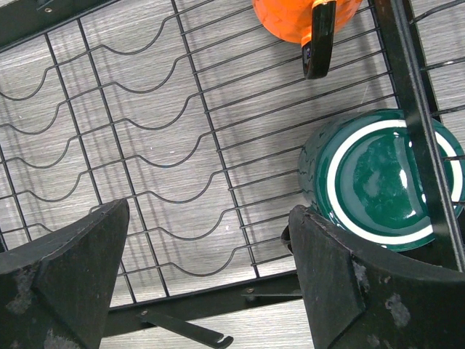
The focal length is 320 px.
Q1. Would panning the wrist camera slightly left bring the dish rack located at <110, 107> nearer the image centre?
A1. Yes.

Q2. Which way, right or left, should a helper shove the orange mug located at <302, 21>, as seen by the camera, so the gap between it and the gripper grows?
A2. Right.

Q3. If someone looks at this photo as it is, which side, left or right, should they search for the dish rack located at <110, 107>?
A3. Left.

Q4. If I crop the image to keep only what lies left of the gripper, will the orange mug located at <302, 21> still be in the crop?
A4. No.

